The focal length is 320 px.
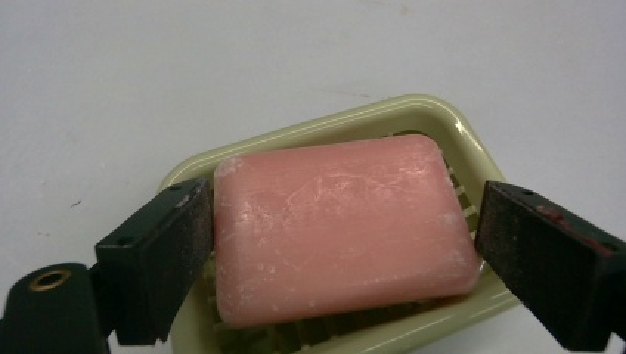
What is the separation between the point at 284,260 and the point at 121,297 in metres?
0.040

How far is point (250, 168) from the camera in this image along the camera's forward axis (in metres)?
0.100

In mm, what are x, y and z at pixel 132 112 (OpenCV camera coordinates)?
(-94, -34, 166)

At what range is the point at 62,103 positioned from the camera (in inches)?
6.63

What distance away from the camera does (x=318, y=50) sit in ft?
0.602

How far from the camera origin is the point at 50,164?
15.4 centimetres

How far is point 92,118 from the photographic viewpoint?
16.5cm

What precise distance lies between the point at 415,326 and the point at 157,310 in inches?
2.81

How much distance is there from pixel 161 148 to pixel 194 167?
52mm

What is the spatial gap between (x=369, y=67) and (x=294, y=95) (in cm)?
4.6

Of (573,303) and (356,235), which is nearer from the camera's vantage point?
(573,303)

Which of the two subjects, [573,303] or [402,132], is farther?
[402,132]

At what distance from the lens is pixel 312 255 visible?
0.294ft

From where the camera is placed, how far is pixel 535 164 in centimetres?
15.3

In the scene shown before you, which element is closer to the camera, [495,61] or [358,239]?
[358,239]

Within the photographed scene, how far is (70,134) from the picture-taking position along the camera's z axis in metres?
0.161

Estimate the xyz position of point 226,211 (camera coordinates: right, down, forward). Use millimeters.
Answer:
(-26, 10, 95)
